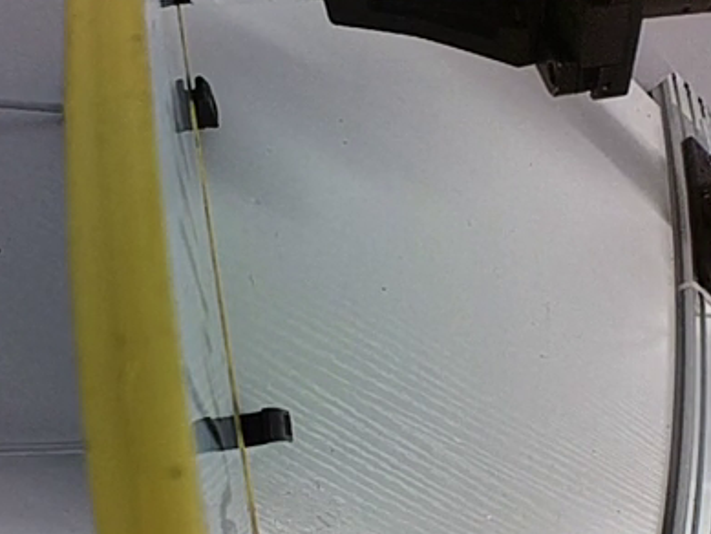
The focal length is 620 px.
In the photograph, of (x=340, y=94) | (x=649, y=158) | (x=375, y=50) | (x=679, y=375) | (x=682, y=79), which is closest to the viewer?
(x=340, y=94)

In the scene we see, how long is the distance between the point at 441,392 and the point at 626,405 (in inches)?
6.45

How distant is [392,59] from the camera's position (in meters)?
0.403

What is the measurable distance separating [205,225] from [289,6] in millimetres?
179

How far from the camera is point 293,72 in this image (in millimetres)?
349

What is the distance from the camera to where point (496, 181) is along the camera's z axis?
0.405 metres

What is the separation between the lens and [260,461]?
247 mm

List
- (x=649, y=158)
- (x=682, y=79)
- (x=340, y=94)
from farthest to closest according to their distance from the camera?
(x=682, y=79) > (x=649, y=158) > (x=340, y=94)

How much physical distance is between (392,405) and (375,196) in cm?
11.5

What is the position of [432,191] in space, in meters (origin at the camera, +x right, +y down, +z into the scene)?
(0.046, -0.045, 0.367)

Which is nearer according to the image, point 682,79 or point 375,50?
point 375,50

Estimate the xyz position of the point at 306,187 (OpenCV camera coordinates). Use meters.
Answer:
(-0.025, -0.041, 0.318)

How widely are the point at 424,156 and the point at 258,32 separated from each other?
4.92 inches

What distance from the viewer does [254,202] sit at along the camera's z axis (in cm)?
29.8

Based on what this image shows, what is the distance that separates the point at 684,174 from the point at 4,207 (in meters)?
0.589

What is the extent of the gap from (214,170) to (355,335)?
0.343ft

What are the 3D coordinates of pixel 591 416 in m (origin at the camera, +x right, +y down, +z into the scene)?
(0.150, 0.091, 0.367)

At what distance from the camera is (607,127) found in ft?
1.757

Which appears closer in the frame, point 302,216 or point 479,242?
point 302,216

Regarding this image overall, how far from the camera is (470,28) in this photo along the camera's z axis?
0.217 metres

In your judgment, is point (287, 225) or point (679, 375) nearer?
point (287, 225)

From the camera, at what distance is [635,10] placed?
177 millimetres

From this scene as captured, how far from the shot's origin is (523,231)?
399mm
